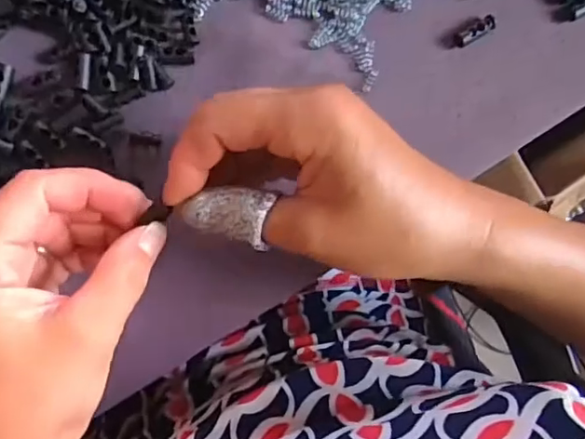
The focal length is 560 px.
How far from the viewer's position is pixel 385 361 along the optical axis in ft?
0.978

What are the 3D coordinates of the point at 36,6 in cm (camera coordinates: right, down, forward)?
(-12.1, -10.2, 26.7)

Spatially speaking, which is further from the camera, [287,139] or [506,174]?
[506,174]

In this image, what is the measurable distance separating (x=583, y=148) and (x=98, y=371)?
723 mm

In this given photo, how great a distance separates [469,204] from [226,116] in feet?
0.339

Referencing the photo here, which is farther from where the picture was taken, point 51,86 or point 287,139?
point 51,86

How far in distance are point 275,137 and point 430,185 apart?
6.4cm

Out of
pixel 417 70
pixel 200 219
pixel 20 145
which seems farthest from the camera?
pixel 417 70

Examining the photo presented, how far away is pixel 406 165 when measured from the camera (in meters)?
0.219

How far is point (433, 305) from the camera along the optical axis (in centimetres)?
43.9

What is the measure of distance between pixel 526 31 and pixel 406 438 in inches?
9.47

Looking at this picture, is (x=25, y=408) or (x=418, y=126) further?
(x=418, y=126)

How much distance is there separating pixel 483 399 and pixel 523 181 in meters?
0.472

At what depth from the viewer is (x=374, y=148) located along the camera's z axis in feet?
0.691

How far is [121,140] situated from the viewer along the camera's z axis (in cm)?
29.0

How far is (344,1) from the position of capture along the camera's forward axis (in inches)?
11.98

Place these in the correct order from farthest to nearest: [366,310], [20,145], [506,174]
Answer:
[506,174], [366,310], [20,145]

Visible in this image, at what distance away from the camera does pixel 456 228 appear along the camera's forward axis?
8.78 inches

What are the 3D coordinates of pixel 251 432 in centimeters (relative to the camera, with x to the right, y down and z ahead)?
(-2.0, 10.3, 27.1)

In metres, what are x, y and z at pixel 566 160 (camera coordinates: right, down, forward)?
(0.369, -0.080, 0.758)

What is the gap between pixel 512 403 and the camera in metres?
0.226

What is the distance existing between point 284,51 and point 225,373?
0.185 metres

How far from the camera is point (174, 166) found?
22.9 cm
